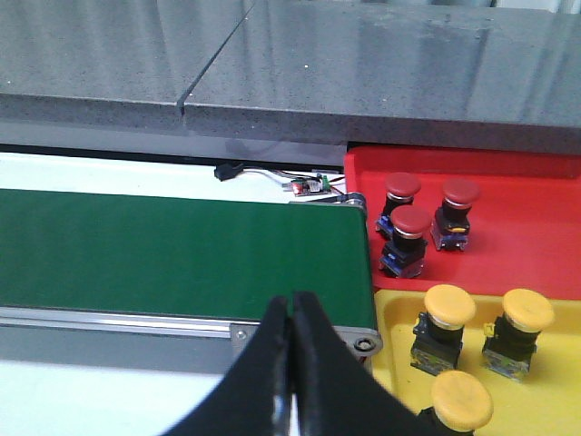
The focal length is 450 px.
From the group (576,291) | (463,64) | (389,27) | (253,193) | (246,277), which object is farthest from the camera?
(389,27)

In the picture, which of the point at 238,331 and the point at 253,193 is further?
the point at 253,193

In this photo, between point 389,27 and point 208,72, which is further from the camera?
point 389,27

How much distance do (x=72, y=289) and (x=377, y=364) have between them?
24.8 cm

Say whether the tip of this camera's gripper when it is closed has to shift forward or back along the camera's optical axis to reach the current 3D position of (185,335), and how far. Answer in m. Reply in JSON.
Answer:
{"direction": "forward", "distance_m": 0.228}

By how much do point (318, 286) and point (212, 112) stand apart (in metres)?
0.312

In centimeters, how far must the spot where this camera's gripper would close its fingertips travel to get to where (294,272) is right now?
26.1

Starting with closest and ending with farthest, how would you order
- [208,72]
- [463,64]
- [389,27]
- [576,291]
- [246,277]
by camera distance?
[246,277]
[576,291]
[208,72]
[463,64]
[389,27]

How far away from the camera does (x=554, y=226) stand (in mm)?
522

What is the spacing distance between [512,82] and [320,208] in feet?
1.318

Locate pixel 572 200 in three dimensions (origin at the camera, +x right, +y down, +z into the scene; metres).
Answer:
(0.355, -0.009, 0.562)

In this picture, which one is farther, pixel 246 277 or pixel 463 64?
pixel 463 64

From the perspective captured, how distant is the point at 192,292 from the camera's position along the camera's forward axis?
0.356 m

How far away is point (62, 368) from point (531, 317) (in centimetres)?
37.9

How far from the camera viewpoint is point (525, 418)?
346mm

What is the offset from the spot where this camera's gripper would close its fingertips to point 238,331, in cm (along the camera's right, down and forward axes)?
(-4.0, 6.2, 22.2)

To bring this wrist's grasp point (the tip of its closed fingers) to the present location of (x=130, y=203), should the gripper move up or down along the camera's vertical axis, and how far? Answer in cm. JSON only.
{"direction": "up", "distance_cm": 3.6}

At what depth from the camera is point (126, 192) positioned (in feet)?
1.930

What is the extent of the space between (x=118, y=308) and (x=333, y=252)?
18.1cm

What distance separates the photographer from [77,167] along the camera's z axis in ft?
2.083

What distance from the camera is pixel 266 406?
6.7 cm

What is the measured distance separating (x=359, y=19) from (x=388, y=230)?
595 millimetres

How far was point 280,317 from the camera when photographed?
98 mm

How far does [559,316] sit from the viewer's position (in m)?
0.404

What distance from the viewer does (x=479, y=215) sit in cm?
53.9

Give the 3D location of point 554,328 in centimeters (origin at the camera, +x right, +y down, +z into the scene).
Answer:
(24.2, 10.9, 40.9)

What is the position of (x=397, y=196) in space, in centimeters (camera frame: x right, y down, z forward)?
(11.3, -1.1, 46.0)
